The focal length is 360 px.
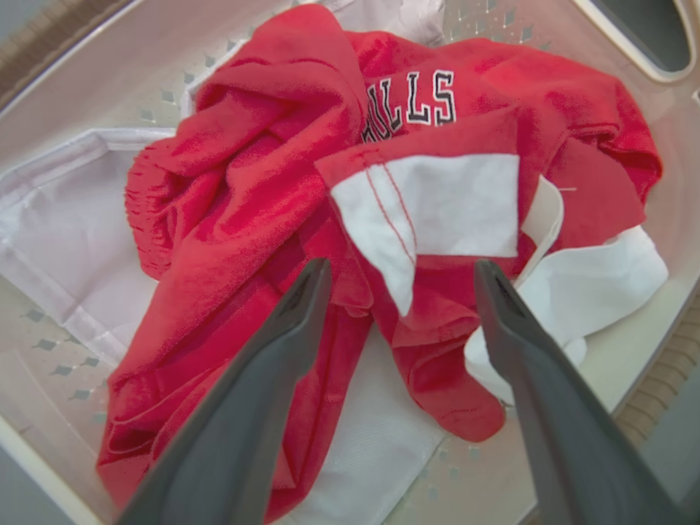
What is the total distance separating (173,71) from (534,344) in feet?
0.672

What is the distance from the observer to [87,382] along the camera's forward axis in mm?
175

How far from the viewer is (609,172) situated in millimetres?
126

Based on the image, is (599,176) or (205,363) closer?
(599,176)

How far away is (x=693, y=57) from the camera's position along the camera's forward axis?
0.129 metres

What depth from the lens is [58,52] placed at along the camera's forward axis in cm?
15.0

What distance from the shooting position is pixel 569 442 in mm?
56

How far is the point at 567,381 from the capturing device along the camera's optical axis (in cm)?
6.4

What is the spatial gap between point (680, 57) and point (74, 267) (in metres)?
0.296

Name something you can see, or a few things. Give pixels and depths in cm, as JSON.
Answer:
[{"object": "plain white cloth liner", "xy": [56, 211], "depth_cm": 17.4}]

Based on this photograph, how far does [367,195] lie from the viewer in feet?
0.387

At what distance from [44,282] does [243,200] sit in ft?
0.368

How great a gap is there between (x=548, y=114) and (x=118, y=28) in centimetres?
18.0

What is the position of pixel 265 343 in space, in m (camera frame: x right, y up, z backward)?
(-0.019, -0.018, -0.081)

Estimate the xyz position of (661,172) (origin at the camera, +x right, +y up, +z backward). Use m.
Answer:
(0.149, 0.044, -0.151)

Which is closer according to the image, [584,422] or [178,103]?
[584,422]

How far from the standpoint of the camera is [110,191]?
192mm

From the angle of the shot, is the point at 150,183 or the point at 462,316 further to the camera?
the point at 150,183
